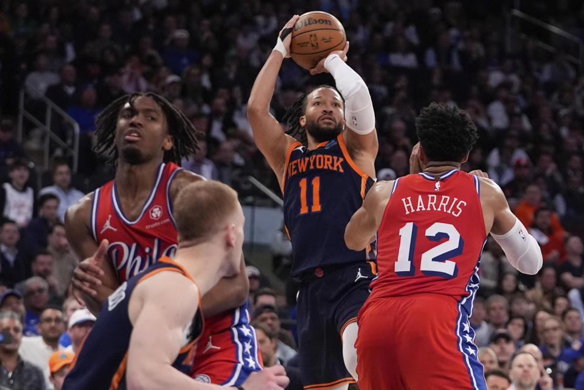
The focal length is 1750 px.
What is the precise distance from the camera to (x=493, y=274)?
23750mm

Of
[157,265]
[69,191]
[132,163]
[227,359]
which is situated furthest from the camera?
[69,191]

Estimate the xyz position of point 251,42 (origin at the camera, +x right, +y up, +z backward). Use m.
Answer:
(-0.71, 2.66, -30.77)

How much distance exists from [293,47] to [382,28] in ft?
73.8

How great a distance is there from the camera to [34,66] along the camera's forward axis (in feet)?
83.9

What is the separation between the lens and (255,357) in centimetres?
847

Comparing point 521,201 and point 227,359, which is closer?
point 227,359

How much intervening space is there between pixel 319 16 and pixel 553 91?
2396 cm

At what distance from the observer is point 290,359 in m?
16.1

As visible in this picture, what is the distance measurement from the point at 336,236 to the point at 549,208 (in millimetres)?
15302

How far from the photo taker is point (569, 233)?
26.4 metres

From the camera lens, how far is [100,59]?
26328 millimetres

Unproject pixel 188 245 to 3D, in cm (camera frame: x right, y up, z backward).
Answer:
(-41, -20, -700)

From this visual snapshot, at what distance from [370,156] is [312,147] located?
48 centimetres

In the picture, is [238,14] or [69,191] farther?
[238,14]

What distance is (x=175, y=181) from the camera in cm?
996

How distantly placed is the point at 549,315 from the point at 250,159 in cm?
598

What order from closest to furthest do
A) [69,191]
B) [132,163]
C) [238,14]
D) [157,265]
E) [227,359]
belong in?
[157,265]
[227,359]
[132,163]
[69,191]
[238,14]

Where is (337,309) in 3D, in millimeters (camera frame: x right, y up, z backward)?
(280, -704, -10836)

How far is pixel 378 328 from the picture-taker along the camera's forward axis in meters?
8.77

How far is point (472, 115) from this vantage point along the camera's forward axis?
3064cm

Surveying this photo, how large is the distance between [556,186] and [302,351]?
17738mm

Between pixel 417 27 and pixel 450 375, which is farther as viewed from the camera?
pixel 417 27
